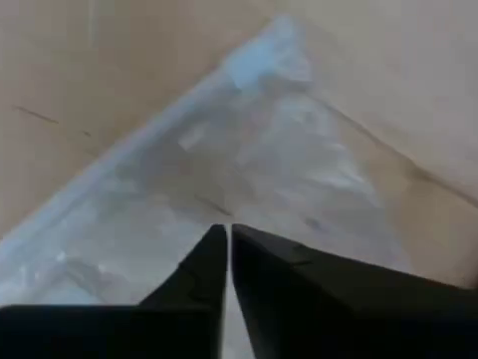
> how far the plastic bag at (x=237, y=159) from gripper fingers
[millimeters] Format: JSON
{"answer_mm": 27}
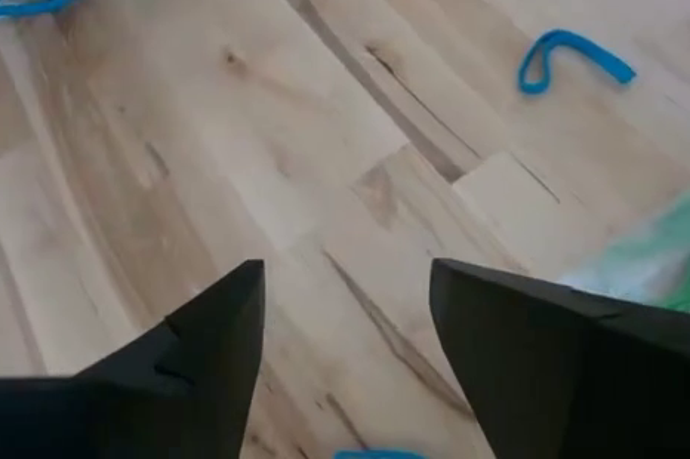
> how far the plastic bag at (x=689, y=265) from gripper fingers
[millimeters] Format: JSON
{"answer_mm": 177}
